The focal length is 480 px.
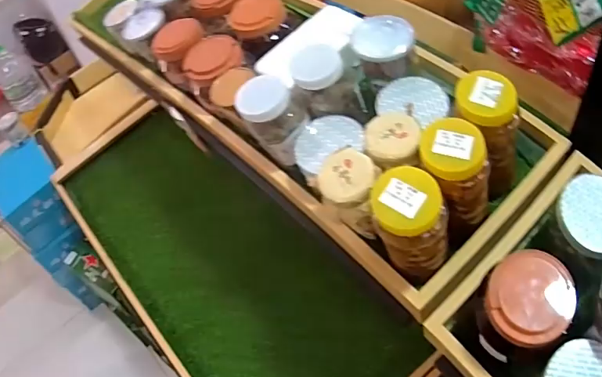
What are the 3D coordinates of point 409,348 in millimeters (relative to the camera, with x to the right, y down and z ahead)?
(221, 301, 894)

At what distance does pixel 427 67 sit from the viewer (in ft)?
2.399

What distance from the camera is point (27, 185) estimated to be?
1421 millimetres

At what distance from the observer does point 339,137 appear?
2.080 ft

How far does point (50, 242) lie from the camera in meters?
1.514

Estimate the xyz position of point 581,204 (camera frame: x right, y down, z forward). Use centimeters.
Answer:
(32.9, -0.3, 49.6)

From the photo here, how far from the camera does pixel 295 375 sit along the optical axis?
0.928m

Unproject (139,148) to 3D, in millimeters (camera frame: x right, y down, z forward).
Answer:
(-490, -134, 1434)

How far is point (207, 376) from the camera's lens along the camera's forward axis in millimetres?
969

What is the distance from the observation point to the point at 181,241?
1175mm

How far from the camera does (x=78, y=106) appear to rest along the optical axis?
1797mm

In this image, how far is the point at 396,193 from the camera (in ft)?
1.571

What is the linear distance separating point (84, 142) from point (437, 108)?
4.502ft
